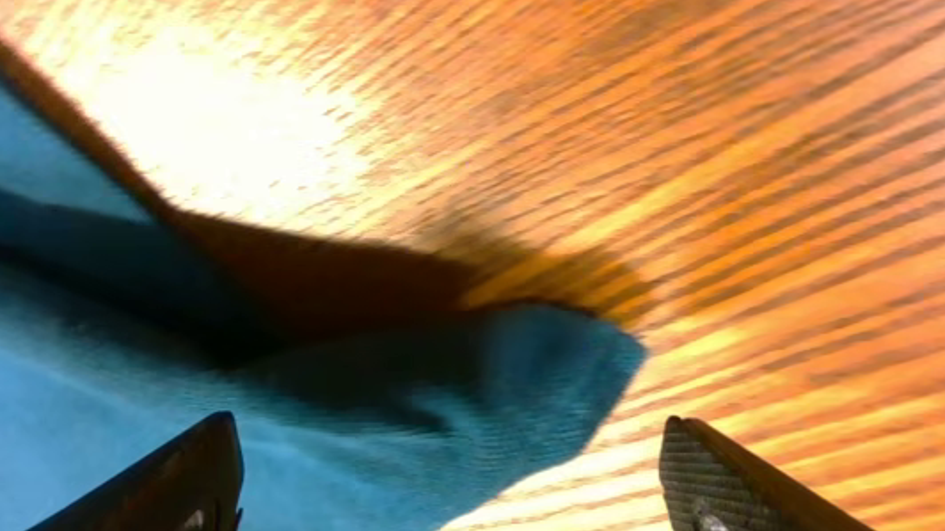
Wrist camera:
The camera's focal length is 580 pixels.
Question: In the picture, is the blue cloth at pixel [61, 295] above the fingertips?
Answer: Yes.

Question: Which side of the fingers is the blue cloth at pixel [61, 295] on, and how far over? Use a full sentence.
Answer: The off-center distance of the blue cloth at pixel [61, 295] from the gripper centerline is 10.0 centimetres to the left.

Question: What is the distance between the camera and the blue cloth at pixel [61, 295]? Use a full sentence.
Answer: From the lens, the blue cloth at pixel [61, 295] is about 14.2 centimetres away.

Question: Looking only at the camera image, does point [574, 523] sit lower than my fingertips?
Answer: Yes.

